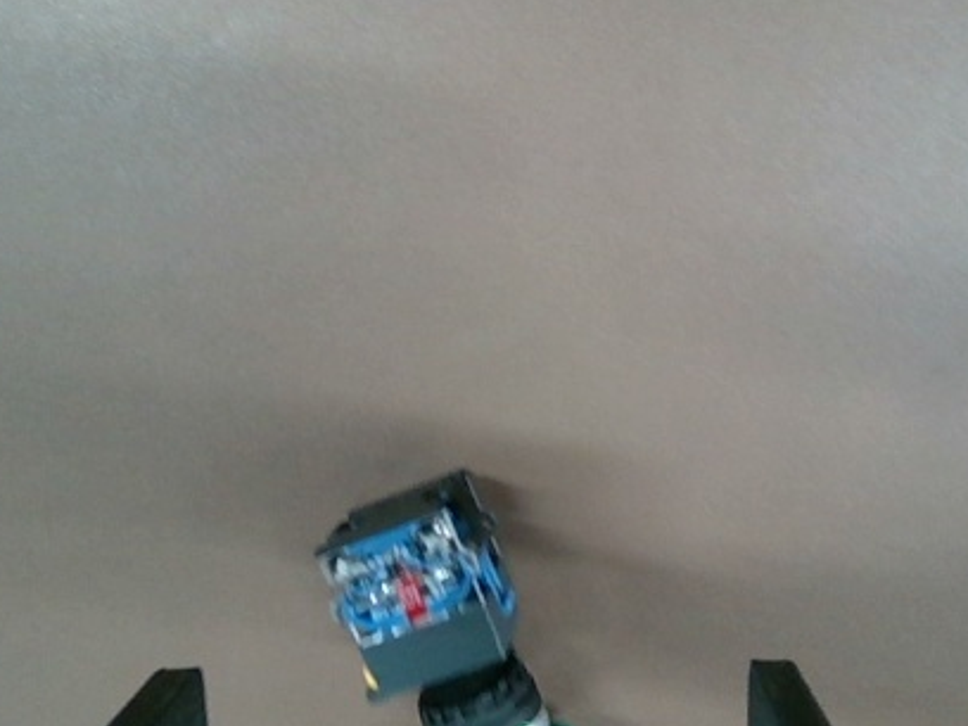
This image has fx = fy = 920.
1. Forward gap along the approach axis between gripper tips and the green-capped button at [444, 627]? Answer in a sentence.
The fingertips would come level with the green-capped button at [444, 627] after a forward move of 4.4 cm.
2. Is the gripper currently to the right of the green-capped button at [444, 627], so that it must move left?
Yes
